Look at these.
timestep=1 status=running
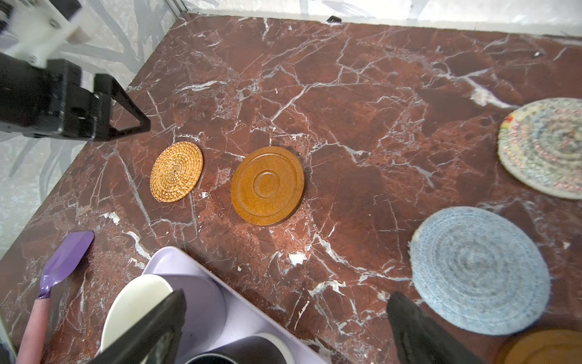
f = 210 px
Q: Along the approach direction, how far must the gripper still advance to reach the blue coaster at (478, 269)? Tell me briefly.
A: The blue coaster at (478, 269) is 7.6 cm ahead.
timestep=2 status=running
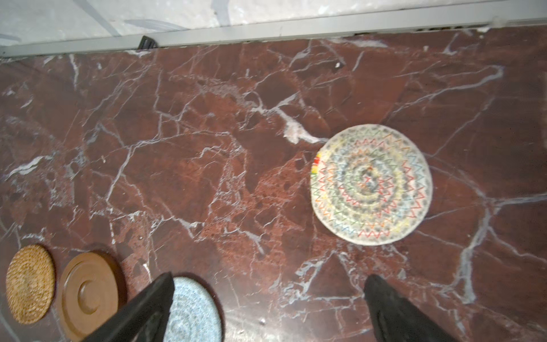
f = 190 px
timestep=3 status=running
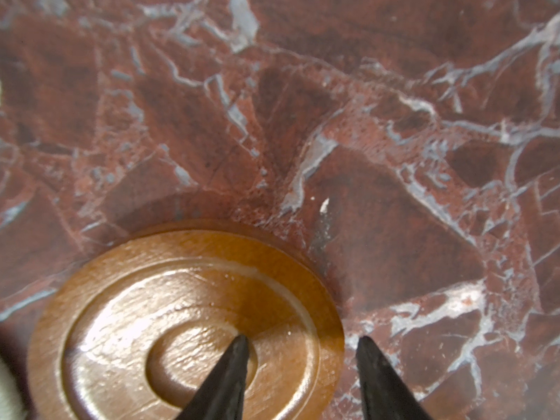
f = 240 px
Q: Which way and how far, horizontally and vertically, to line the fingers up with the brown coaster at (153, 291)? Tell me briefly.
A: It needs 4.7 cm left and 3.0 cm up.
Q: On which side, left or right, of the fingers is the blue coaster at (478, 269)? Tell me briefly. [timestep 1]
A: It's right for the blue coaster at (478, 269).
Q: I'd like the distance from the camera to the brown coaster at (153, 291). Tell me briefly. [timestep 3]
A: Maybe 7.9 cm.
